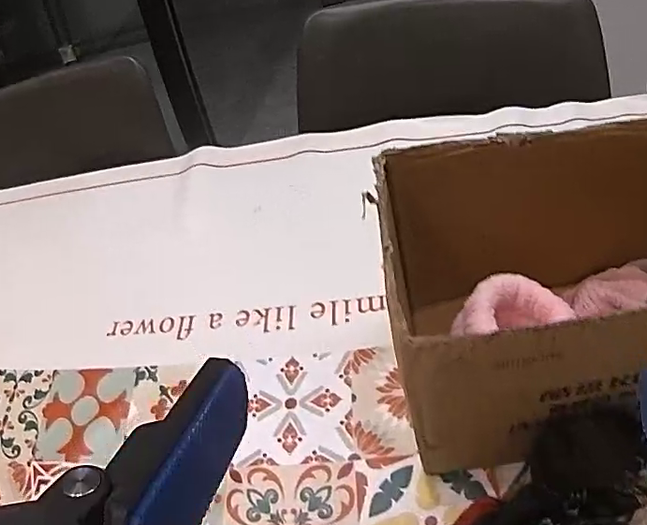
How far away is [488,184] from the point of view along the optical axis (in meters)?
0.355

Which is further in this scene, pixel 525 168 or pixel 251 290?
pixel 251 290

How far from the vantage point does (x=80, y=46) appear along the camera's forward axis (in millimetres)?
1560

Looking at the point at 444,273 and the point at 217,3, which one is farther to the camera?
the point at 217,3

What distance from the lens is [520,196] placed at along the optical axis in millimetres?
361

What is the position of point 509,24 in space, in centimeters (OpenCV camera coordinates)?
(21.0, -27.7, 60.3)

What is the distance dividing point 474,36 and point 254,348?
1.412 ft

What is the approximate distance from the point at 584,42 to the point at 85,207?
0.626 meters

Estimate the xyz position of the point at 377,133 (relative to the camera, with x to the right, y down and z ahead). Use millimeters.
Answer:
(58, -142, 623)

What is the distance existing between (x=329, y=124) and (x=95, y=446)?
445 millimetres

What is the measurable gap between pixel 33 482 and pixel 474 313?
1.223 ft

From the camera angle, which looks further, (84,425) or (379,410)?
(84,425)

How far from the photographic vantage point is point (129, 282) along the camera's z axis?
1.780ft

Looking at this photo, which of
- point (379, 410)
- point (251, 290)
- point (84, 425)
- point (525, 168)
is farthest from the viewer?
point (251, 290)

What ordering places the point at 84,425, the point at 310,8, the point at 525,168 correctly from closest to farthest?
the point at 525,168
the point at 84,425
the point at 310,8

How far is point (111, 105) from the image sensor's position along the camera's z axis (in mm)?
682

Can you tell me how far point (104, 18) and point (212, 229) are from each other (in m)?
1.259

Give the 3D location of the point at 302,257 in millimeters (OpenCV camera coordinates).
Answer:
(-19, -4, 516)

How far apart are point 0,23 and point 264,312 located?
161.7 cm

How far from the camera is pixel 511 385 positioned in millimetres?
265

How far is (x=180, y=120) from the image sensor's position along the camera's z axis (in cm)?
170.2

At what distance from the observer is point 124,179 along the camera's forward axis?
0.668m

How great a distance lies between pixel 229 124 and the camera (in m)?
2.092
